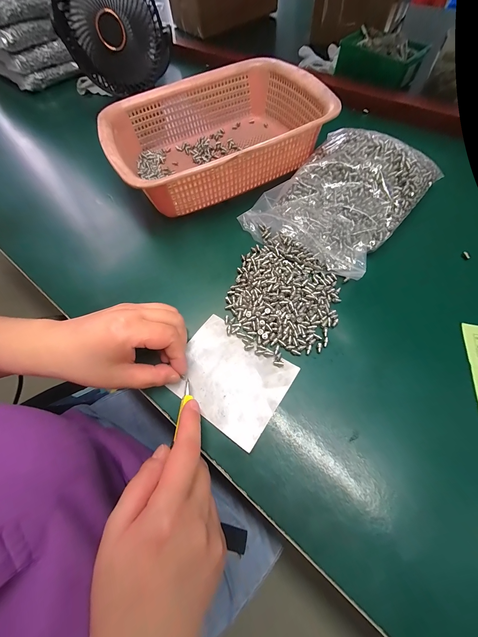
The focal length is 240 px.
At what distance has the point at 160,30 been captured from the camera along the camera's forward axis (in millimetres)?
373

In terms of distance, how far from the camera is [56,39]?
0.526 metres

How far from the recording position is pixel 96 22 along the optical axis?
0.341m

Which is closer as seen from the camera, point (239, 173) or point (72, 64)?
point (239, 173)

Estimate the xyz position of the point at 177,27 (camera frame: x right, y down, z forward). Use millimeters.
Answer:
(-179, -853, 694)

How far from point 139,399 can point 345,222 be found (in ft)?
1.368

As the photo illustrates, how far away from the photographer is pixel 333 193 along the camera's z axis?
0.306 metres

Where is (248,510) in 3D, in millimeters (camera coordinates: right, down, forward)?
(14, 276, 341)

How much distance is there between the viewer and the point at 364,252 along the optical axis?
0.279 meters

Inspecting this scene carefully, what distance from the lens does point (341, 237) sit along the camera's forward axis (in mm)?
298

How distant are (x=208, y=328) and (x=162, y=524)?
0.531 ft

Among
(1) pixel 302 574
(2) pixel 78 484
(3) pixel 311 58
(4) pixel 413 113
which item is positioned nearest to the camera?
(2) pixel 78 484

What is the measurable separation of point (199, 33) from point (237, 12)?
0.117 meters

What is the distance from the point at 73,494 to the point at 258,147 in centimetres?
38.5

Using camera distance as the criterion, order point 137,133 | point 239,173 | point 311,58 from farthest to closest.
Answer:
point 311,58
point 137,133
point 239,173

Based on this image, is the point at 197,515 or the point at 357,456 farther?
the point at 357,456

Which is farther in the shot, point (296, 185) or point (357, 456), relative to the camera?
point (357, 456)

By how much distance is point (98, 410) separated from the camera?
396 mm

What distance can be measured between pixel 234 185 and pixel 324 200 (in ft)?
0.395

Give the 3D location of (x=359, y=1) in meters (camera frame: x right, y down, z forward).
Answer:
(0.266, -0.702, 0.524)

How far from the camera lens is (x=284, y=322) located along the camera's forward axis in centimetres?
25.1

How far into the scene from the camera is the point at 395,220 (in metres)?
0.287

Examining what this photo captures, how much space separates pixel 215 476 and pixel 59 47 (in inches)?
37.38
